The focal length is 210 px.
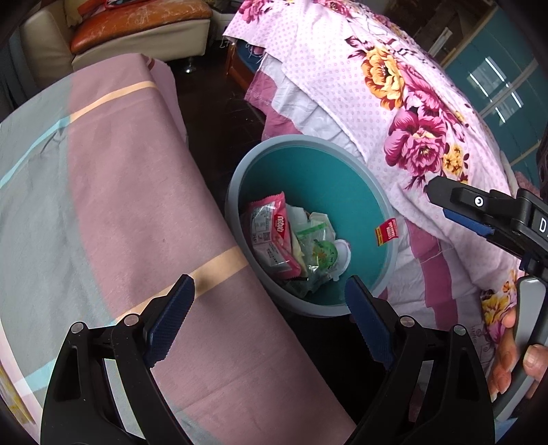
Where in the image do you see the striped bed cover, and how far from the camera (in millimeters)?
(120, 205), 121 millimeters

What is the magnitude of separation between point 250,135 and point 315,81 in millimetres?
527

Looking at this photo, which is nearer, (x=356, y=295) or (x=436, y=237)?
(x=356, y=295)

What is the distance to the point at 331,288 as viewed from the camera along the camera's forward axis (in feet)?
1.06

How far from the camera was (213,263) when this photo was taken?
130mm

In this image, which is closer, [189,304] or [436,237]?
[189,304]

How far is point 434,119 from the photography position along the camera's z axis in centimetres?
21.8

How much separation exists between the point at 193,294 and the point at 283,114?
46.3 centimetres

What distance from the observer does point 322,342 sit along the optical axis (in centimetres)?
45.7

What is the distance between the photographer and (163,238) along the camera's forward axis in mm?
125

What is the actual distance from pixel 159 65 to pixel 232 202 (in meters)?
0.30

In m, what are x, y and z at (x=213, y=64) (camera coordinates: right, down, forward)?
(-0.322, -0.938, 0.954)

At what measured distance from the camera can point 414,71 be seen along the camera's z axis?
0.24 meters

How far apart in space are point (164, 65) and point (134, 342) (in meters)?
0.44

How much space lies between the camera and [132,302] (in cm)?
10.4

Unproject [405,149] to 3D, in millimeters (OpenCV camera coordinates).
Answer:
(210, -112, 257)

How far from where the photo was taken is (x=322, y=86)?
0.33m

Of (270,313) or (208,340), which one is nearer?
(208,340)
